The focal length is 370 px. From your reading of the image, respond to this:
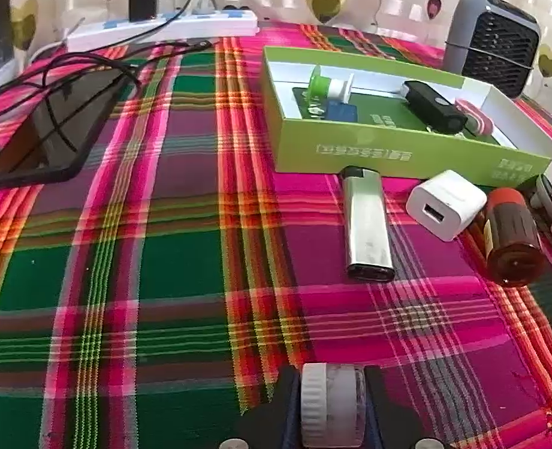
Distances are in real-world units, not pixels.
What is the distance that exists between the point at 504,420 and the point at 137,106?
1.017ft

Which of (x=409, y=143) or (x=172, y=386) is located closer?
(x=172, y=386)

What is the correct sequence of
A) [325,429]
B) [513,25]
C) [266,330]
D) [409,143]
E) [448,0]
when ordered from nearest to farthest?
[325,429], [266,330], [409,143], [513,25], [448,0]

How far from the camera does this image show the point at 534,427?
0.108m

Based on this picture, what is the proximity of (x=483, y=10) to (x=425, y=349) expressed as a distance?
1.228ft

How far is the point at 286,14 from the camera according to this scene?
1.749 feet

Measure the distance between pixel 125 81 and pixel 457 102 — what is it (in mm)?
300

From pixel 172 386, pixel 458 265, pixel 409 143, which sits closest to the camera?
pixel 172 386

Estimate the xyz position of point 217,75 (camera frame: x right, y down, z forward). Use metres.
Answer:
(-0.056, -0.138, 0.320)

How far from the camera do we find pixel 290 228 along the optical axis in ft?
0.591

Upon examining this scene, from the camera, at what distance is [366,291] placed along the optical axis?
0.155 m

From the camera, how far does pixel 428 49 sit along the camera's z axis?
561 millimetres

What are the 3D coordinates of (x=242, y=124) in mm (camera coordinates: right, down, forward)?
(-25, -71, 255)

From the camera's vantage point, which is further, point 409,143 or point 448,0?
point 448,0

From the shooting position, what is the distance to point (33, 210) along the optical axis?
0.587 ft

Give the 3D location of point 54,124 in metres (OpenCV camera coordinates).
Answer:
(-0.166, -0.080, 0.233)

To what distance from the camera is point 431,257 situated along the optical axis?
6.91 inches

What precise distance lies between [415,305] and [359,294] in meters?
0.026

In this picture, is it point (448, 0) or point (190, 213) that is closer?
point (190, 213)

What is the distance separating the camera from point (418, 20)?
21.65 inches

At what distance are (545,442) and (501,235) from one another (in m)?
0.101

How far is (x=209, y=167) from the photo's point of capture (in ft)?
0.697

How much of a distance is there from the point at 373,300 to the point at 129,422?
11.0 centimetres
